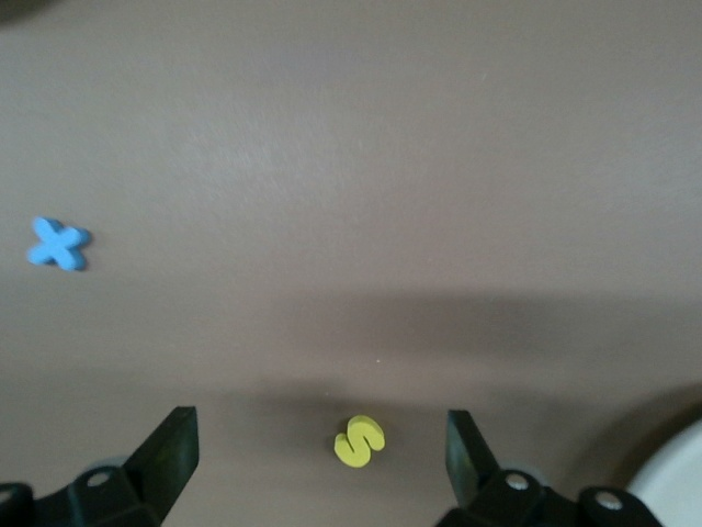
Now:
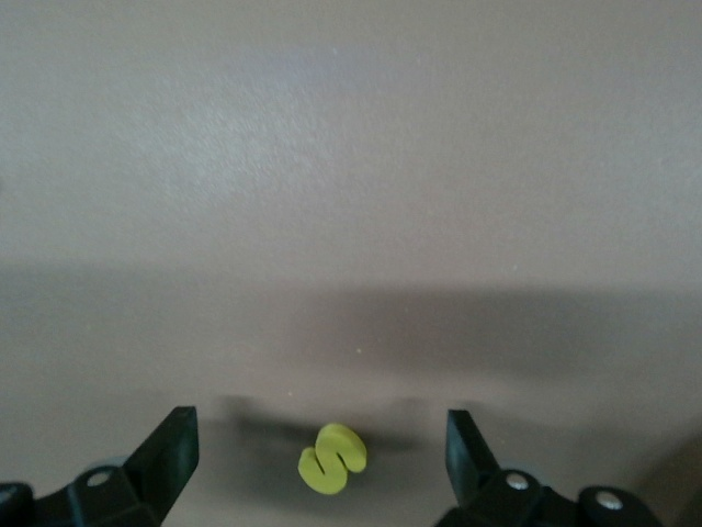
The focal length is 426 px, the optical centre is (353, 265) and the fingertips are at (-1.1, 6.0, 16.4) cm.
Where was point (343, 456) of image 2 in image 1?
[368, 439]
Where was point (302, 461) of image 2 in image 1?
[337, 444]
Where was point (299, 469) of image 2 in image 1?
[335, 449]
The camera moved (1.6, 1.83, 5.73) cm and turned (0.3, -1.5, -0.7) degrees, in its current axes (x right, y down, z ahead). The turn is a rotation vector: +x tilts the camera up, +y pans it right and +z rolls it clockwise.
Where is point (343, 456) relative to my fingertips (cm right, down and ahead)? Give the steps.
In image 1: (368, 439)
Lens distortion: small
Corrected for the turn = (368, 439) rotated by (-0.3, 1.5, 0.7) degrees = (377, 442)
Disparity in x = 377 - 343 = 34 px
Pixels from centre = 377 - 353 = 24 px
Depth = (focal length · move right - pixels from centre · move ahead) / disparity = (426 · 1.6 - 24 · 5.73) / 34 = (681.6 - 137.52) / 34 = 544.08 / 34 = 16.0 cm
Right of the camera = (x - centre x) · depth / focal length = (343 - 353) · 16.0 / 426 = -0.4 cm
Down from the camera = (y - centre y) · depth / focal length = (456 - 265) · 16.0 / 426 = 7.2 cm
From the fingertips = (right, down, depth) - fingertips = (-0.4, 7.2, 16.0) - (-1.1, 6.0, 16.4) = (0.7, 1.2, -0.4) cm
Between the fingers? maybe
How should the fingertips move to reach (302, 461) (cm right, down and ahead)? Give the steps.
In image 1: (337, 444)
Lens distortion: small
Corrected for the turn = (337, 444) rotated by (-0.3, 1.5, 0.7) degrees = (346, 446)
Disparity in x = 346 - 302 = 44 px
Pixels from centre = 346 - 353 = -7 px
Depth = (focal length · move right - pixels from centre · move ahead) / disparity = (426 · 1.6 - (-7) · 5.73) / 44 = (681.6 - (-40.11)) / 44 = 721.71 / 44 = 16.4 cm
Right of the camera = (x - centre x) · depth / focal length = (302 - 353) · 16.4 / 426 = -2.0 cm
Down from the camera = (y - centre y) · depth / focal length = (461 - 265) · 16.4 / 426 = 7.5 cm
From the fingertips = (right, down, depth) - fingertips = (-2.0, 7.5, 16.4) - (-1.1, 6.0, 16.4) = (-0.9, 1.5, 0.0) cm
Between the fingers? maybe
